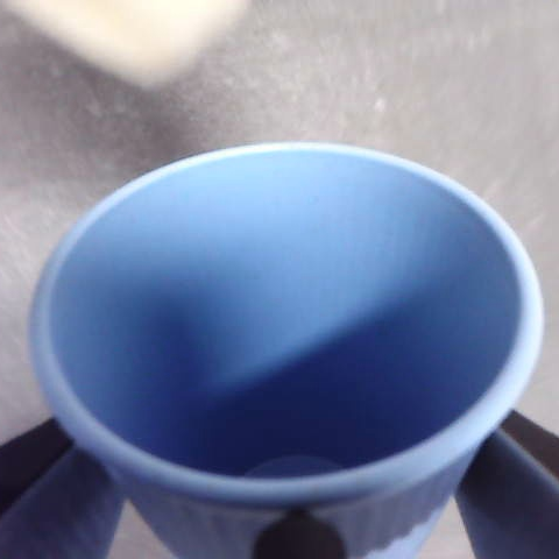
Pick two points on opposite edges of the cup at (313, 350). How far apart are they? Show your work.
Physical size ≈ 7.1 cm
Opposite edges: (33, 355), (538, 347)
Apparent size = sqrt((538 - 33)^2 + (355 - 347)^2) = 505 px
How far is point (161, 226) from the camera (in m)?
0.11
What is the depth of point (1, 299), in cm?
18.8
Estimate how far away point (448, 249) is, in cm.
10.3
